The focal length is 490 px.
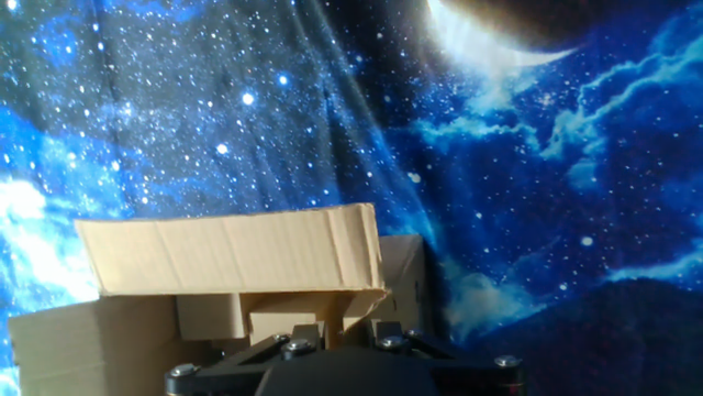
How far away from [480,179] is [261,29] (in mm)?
226

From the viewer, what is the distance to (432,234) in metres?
0.417

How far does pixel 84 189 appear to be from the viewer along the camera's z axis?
50.1 centimetres

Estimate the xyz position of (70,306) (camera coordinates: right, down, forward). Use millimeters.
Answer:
(-192, 76, 337)

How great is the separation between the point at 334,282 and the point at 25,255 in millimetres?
416

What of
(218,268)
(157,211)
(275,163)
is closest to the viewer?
(218,268)

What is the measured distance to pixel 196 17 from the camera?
445mm

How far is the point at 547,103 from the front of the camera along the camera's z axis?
0.383m

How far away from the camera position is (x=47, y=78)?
0.493m

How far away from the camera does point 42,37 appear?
488 mm

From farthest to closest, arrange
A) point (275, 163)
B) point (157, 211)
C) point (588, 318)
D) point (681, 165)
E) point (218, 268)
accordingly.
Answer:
1. point (157, 211)
2. point (275, 163)
3. point (588, 318)
4. point (681, 165)
5. point (218, 268)

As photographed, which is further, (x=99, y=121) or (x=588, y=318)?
(x=99, y=121)

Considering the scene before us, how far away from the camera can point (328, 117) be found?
0.427m

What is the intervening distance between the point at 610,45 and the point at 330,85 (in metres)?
0.217

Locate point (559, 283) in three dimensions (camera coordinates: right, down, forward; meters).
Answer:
(0.164, 0.072, 0.399)

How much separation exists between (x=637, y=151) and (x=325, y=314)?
269 millimetres

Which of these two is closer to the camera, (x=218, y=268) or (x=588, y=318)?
(x=218, y=268)

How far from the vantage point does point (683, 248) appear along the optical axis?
372 millimetres

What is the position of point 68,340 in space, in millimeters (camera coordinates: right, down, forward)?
(-195, 100, 339)

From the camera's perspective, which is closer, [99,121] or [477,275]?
[477,275]

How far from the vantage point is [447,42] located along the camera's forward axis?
0.394 m

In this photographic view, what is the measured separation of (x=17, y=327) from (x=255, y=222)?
0.618ft

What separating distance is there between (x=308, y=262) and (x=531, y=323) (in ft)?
0.723
